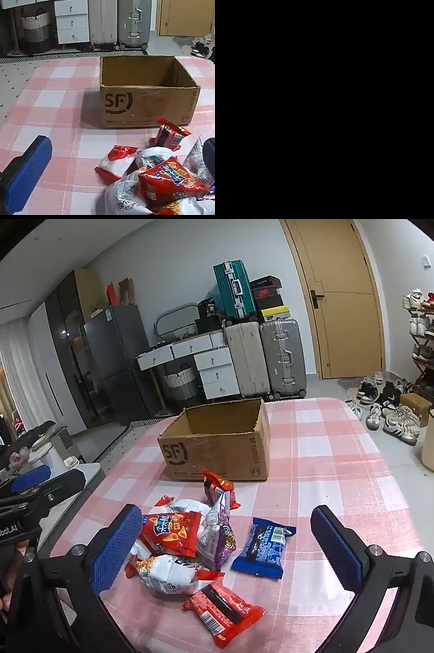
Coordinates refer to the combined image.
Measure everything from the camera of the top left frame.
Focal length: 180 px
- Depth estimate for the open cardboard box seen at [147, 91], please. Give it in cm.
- Roughly 34.5 cm
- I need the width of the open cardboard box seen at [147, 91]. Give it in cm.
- Roughly 20.3 cm
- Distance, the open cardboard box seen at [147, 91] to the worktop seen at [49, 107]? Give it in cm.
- Roughly 27.0 cm
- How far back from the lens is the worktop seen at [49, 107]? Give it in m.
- Roughly 0.451 m
